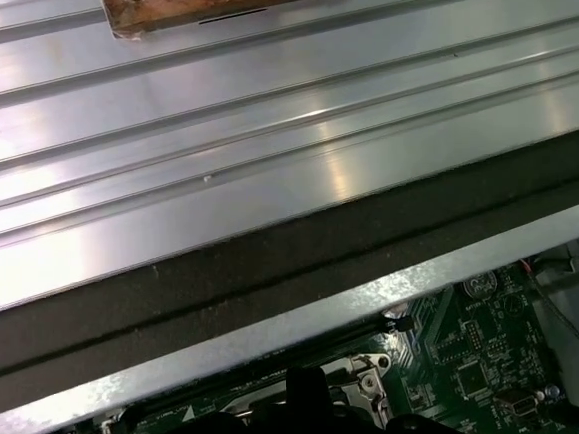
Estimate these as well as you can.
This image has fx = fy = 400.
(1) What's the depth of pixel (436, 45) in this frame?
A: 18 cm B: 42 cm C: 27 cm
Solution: C: 27 cm
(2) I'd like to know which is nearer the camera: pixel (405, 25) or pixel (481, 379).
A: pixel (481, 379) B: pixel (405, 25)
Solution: A: pixel (481, 379)
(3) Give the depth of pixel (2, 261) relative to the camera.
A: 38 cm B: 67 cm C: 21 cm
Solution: C: 21 cm
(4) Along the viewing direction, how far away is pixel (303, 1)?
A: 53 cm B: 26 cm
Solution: B: 26 cm
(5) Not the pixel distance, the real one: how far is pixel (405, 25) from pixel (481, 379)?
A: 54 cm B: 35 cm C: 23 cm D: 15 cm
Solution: C: 23 cm
